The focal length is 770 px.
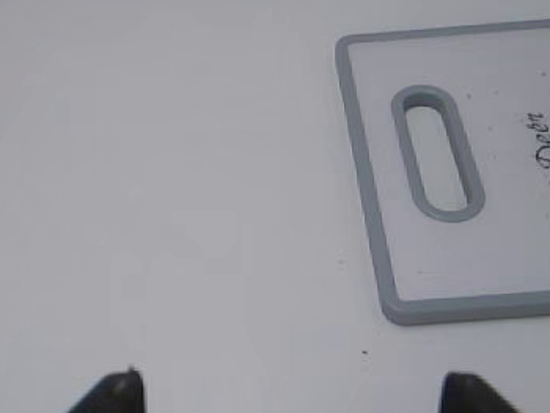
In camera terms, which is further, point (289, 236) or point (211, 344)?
point (289, 236)

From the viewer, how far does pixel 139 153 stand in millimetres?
479

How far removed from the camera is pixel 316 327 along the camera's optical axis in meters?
0.392

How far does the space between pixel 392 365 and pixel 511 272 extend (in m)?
0.082

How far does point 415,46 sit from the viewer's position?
1.719 ft

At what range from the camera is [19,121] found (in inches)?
19.79

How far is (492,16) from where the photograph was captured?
1.796ft

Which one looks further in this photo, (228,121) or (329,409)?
(228,121)

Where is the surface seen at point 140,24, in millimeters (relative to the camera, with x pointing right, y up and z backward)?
(-97, 132, -562)

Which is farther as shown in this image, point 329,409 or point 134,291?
point 134,291

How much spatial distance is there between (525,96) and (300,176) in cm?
15.2

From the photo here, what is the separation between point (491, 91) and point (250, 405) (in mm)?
256

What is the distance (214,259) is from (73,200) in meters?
0.098

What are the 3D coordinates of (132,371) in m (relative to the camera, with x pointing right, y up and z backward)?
(-0.070, -0.082, -0.380)

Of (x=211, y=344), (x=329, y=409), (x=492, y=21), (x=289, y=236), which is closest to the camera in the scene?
(x=329, y=409)

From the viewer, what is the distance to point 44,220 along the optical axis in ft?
1.468

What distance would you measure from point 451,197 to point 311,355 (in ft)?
0.420

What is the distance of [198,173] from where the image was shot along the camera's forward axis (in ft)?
1.529

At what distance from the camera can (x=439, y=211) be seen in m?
0.429

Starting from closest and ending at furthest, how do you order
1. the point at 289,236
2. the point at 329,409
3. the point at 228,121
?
the point at 329,409
the point at 289,236
the point at 228,121

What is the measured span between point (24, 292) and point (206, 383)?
116 millimetres

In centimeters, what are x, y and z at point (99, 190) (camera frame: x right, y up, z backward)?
(-10.5, 0.9, -46.1)

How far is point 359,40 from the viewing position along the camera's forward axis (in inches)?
20.89
